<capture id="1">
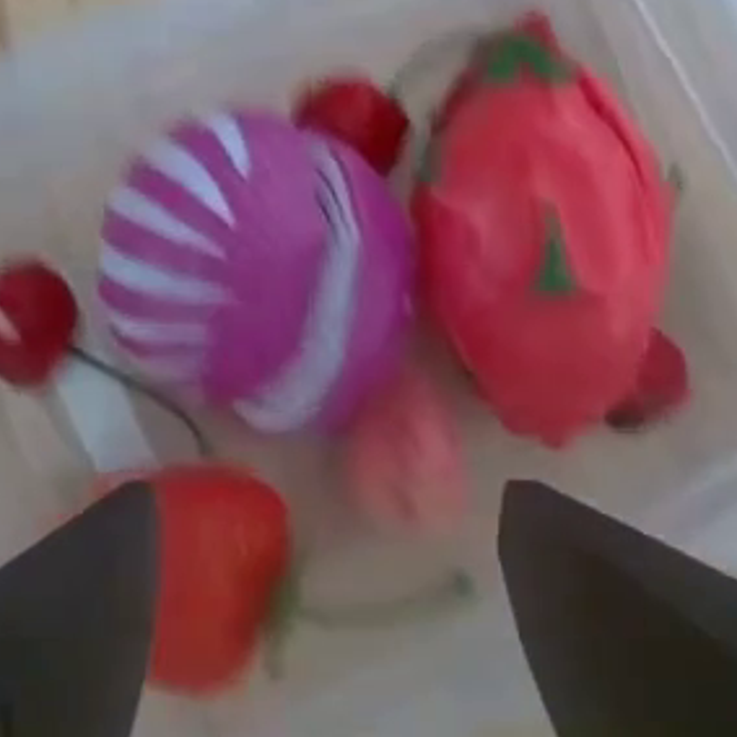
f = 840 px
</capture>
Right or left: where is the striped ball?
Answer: left
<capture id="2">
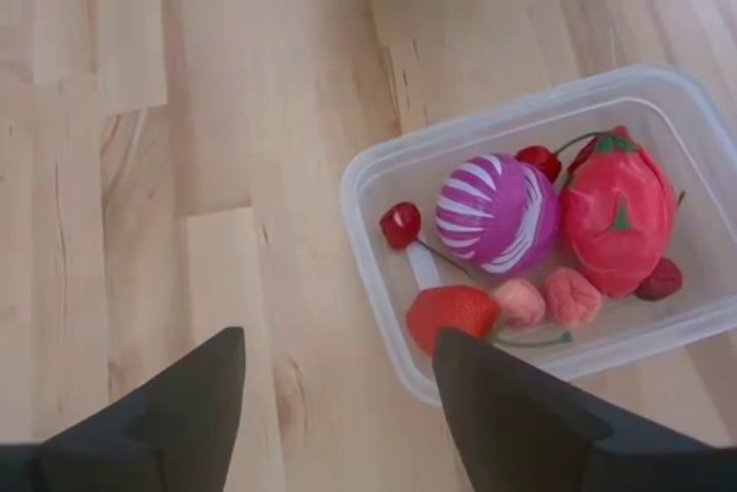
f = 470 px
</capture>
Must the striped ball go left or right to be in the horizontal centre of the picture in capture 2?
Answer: left
